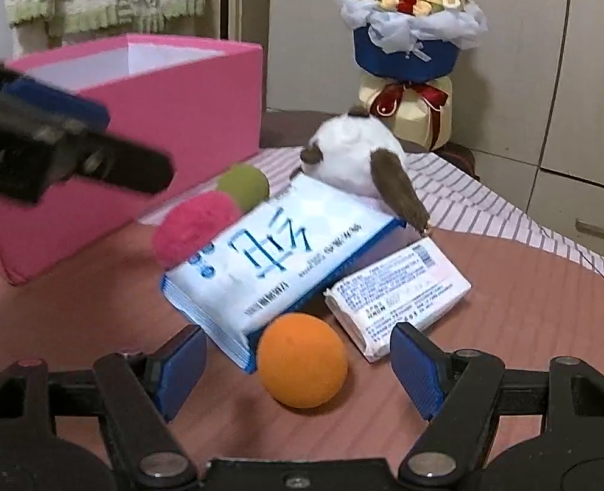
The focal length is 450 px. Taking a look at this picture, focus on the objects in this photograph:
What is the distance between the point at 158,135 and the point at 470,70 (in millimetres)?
796

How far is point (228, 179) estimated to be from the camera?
0.323 m

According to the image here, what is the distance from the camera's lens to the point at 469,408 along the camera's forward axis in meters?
0.072

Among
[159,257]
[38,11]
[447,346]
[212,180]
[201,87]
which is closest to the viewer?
[447,346]

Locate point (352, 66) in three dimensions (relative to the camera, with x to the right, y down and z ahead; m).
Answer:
(0.118, -0.418, 0.999)

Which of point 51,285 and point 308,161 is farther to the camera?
point 308,161

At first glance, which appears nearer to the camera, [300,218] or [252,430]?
[252,430]

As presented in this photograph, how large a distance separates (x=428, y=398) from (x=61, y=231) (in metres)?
0.256

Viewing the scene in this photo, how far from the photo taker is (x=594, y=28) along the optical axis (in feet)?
2.337

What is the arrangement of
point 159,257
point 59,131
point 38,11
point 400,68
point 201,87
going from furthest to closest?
point 38,11, point 400,68, point 201,87, point 159,257, point 59,131

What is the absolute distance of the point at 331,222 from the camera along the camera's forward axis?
257 mm

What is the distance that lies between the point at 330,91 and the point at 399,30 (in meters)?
0.407

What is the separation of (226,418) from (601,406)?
158 millimetres

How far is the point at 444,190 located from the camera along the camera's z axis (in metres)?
0.424

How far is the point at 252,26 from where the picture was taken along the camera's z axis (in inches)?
48.28

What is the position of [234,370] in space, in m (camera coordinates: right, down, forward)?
(-0.033, 0.061, 0.216)

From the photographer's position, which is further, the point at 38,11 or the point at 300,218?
the point at 38,11

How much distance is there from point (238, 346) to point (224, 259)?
0.172 ft

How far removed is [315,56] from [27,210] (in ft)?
3.018

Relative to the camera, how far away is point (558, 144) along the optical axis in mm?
868

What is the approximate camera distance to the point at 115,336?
0.226 meters

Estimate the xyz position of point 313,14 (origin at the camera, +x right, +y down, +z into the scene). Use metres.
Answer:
(0.028, -0.545, 0.976)

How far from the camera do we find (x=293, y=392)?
18.6 cm
